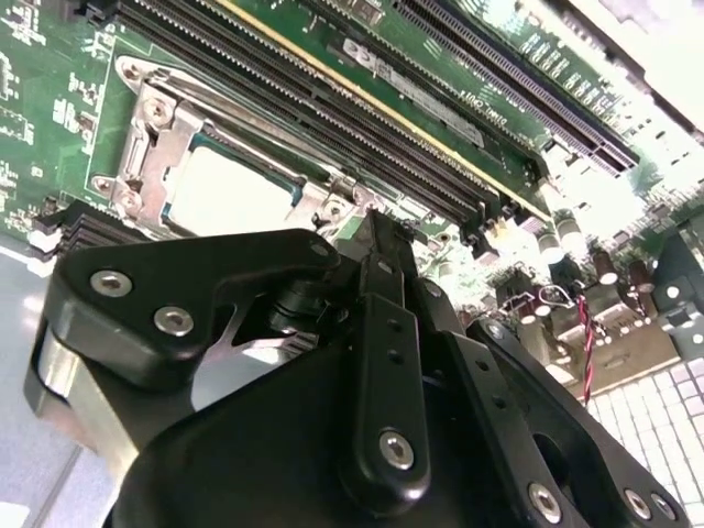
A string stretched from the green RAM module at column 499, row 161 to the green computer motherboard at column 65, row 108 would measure 149 millimetres.
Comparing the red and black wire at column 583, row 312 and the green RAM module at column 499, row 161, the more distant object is the red and black wire.
